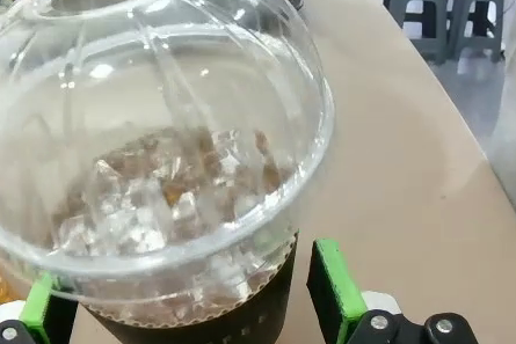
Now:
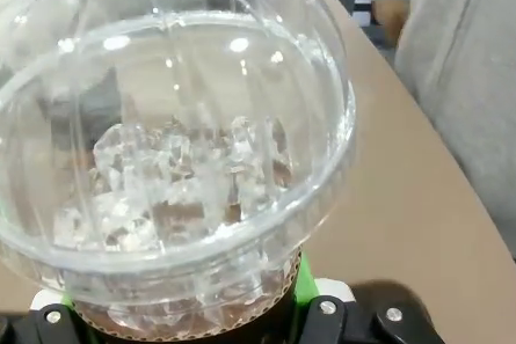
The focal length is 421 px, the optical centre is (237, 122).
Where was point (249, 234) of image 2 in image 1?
moved
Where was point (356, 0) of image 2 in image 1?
[407, 9]
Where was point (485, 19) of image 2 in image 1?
out of view
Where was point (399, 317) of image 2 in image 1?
on the gripper
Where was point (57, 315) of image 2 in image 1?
on the gripper
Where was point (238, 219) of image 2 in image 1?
moved
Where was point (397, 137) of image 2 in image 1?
[493, 318]
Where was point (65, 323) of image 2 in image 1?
on the gripper
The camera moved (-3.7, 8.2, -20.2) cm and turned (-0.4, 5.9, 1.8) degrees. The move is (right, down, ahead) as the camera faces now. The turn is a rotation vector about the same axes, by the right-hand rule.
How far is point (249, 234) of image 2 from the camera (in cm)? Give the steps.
Match in image 1: it moved, so can't triangulate
Depth by eye ≈ 7.4 cm
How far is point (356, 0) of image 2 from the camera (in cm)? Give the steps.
Match in image 1: (407, 9)
Lens distortion: too large to triangulate
Depth by eye ≈ 232.0 cm
